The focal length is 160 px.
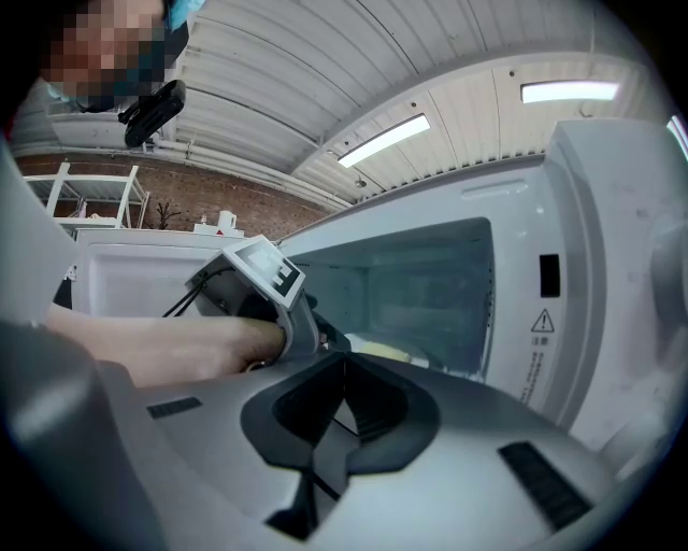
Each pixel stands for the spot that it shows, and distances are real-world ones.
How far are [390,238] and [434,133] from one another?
239.1 centimetres

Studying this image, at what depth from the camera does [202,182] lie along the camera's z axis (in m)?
1.54

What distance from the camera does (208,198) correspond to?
1611mm

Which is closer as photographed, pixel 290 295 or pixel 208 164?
pixel 290 295

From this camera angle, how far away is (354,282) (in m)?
0.40

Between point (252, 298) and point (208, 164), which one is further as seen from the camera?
point (208, 164)

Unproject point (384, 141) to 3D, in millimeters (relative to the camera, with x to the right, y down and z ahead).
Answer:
(407, -1306, 1372)

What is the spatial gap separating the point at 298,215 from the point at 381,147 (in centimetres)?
166.9

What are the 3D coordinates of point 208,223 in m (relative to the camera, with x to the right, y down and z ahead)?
(-1.695, -0.585, 1.634)

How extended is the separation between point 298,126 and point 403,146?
1.36 metres

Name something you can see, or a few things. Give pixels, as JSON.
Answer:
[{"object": "food", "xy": [382, 347]}, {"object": "warning label", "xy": [543, 322]}]

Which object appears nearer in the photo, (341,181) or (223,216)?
(223,216)

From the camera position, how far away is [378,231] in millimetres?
116

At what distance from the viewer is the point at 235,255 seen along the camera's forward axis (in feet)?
0.34

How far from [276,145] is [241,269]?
8.245ft

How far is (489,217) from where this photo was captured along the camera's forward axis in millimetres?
65

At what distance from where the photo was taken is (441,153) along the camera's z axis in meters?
1.79

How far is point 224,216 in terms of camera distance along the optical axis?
140.0cm
